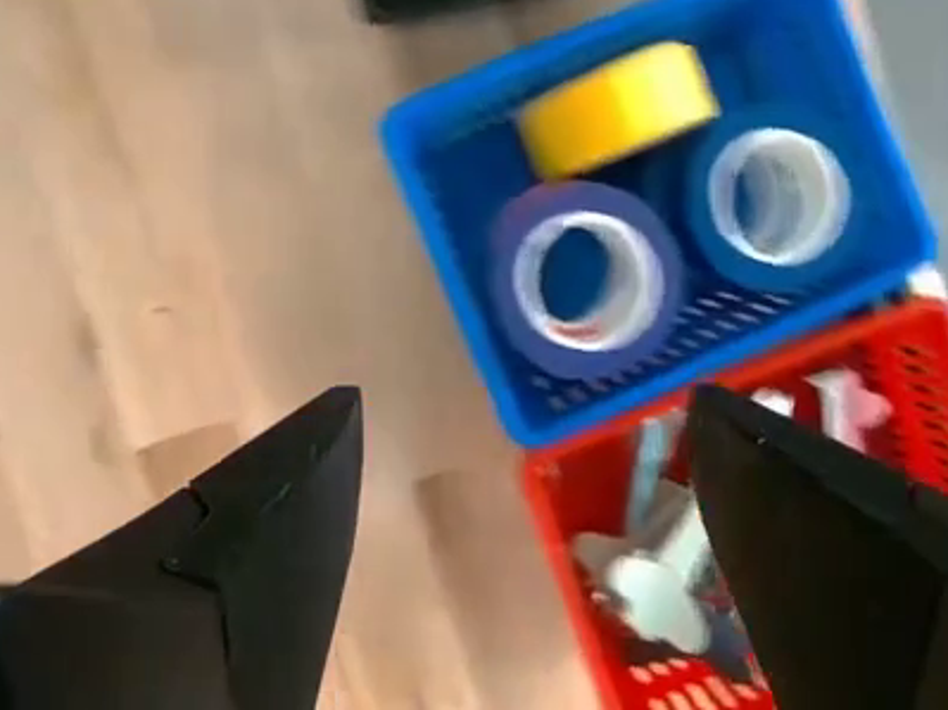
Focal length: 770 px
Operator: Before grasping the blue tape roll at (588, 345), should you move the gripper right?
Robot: yep
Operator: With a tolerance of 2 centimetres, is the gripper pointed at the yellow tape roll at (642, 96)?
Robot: nope
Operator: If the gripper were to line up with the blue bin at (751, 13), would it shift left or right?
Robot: That's right.
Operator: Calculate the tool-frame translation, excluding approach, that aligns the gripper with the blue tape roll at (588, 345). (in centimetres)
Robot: Move 2.9 centimetres right and 4.7 centimetres down.
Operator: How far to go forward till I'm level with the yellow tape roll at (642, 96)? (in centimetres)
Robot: Around 14.3 centimetres forward.
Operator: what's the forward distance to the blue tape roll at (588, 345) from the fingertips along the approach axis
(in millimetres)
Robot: Approximately 125 millimetres.
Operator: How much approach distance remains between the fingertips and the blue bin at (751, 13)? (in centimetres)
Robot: 19.2 centimetres or so.
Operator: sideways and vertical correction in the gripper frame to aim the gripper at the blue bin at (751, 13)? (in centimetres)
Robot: Shift 9.1 centimetres right and 5.1 centimetres up.
